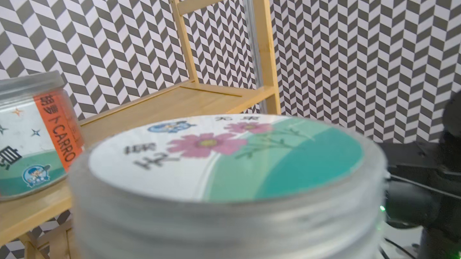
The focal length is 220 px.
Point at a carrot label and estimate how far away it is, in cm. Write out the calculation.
Position in the image: (5, 135)
Endpoints: (7, 105), (30, 191)
Apparent span = √((30 − 7)² + (191 − 105)²) = 89 px
Real span ≈ 6.4 cm
Distance = focal length × real span / apparent span = 220 × 6.4 / 89 = 15.8 cm
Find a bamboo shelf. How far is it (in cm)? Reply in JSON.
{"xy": [182, 100], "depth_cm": 34.8}
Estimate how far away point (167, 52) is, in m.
0.61
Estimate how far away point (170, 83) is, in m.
0.63
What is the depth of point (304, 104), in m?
0.92
